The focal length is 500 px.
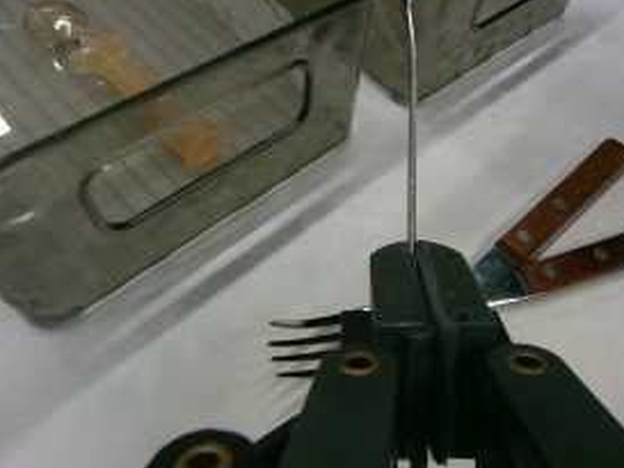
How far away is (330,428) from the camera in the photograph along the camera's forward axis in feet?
0.185

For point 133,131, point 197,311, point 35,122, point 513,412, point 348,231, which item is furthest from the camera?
point 35,122

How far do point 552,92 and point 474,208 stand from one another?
99 millimetres

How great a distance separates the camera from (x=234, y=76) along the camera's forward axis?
0.494 ft

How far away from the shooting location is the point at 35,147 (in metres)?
0.125

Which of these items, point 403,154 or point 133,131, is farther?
point 403,154

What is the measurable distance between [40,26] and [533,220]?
0.246 metres

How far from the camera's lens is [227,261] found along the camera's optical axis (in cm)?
19.8

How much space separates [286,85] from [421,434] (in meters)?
0.202

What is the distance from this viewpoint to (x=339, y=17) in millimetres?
163

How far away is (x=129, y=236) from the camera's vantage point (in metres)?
0.171

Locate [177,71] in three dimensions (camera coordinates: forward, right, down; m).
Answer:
(0.250, -0.064, -0.078)

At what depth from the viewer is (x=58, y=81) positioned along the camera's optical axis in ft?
0.796

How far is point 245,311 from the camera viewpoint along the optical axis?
18.7 centimetres

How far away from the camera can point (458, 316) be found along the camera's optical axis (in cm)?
7.6

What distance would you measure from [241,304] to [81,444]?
2.59 inches

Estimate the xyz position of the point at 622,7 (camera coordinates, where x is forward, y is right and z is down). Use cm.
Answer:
(30.7, 20.5, -15.0)

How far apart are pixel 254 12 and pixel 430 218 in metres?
0.131

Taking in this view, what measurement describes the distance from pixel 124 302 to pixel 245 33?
0.151m

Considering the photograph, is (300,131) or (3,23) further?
(3,23)

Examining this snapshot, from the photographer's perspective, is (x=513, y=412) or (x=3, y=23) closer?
(x=513, y=412)

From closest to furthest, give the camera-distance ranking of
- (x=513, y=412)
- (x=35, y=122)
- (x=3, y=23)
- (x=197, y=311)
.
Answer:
(x=513, y=412) < (x=197, y=311) < (x=35, y=122) < (x=3, y=23)

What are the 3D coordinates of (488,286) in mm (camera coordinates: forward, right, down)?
(188, 69, 21)
